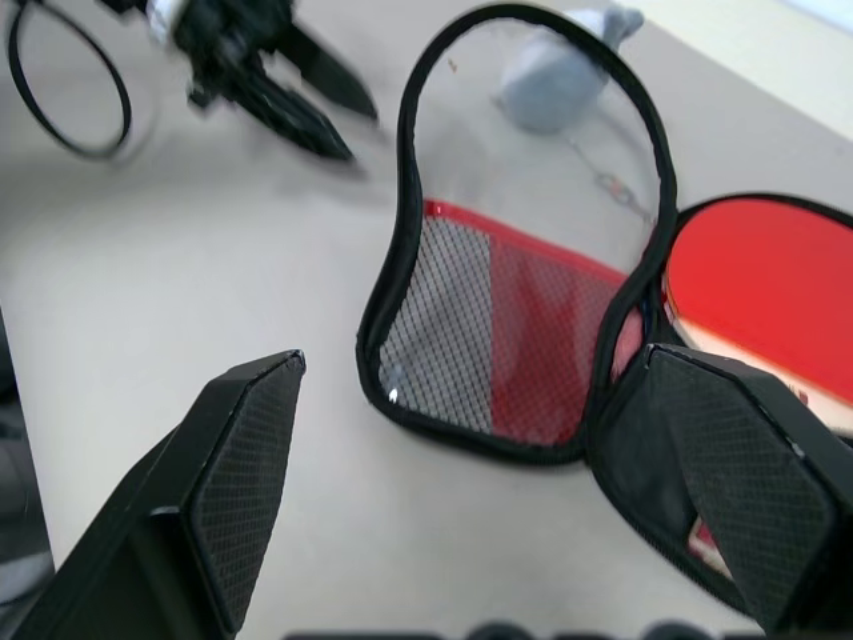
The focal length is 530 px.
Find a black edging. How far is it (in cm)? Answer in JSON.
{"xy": [389, 292], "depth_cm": 25.6}
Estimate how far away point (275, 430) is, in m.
0.087
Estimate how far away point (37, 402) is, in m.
0.229
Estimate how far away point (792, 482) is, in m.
0.064
